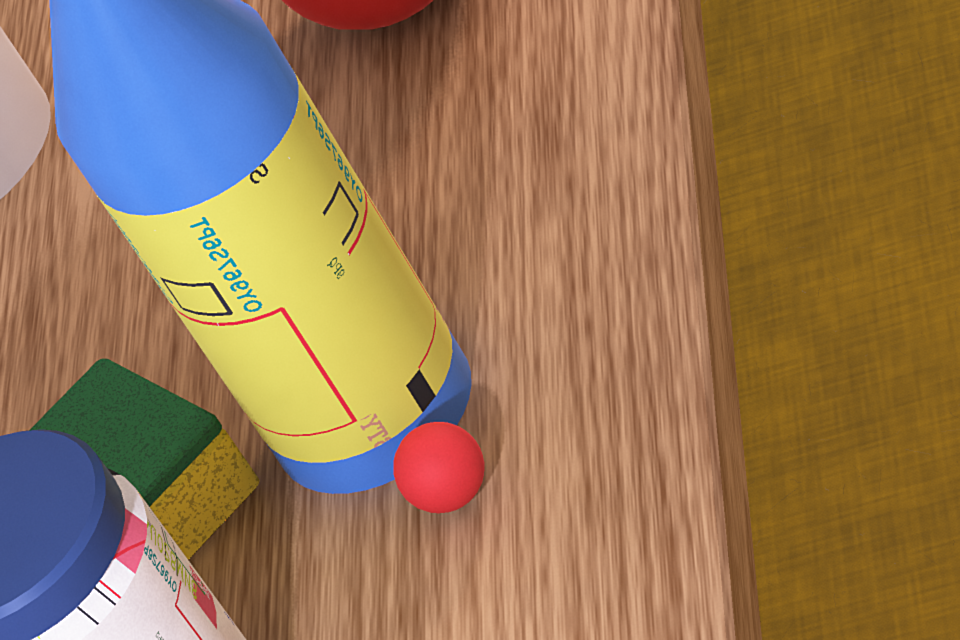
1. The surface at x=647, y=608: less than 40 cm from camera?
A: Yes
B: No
B
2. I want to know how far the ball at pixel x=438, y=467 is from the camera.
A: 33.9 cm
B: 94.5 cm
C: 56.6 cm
B
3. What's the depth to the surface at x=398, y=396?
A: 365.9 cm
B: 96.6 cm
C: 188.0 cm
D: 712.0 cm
B
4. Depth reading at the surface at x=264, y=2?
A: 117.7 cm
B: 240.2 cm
A
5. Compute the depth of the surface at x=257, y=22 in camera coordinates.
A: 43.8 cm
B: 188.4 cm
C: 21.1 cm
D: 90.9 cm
D
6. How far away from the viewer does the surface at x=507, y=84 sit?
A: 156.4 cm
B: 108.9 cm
B
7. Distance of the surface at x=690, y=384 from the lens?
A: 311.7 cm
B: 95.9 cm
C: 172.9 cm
B
